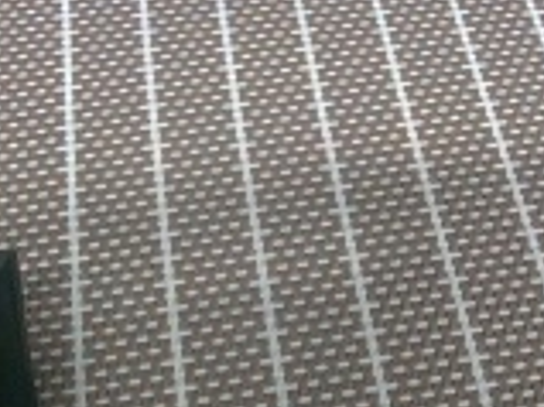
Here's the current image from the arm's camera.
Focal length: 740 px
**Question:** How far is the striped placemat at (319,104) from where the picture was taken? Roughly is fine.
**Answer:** About 12 centimetres.

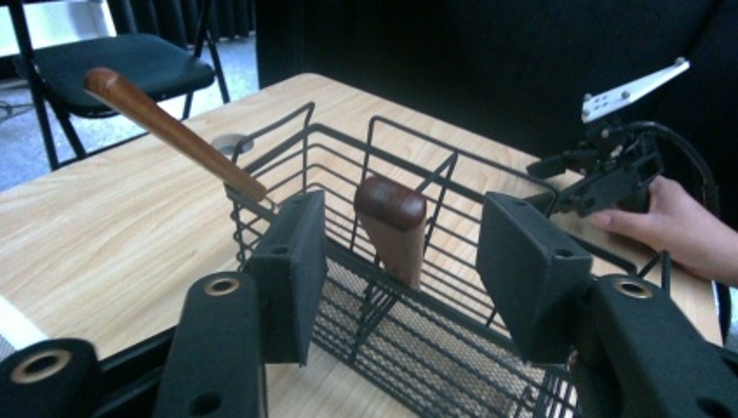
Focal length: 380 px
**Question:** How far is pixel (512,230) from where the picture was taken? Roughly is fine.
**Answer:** About 9 centimetres.

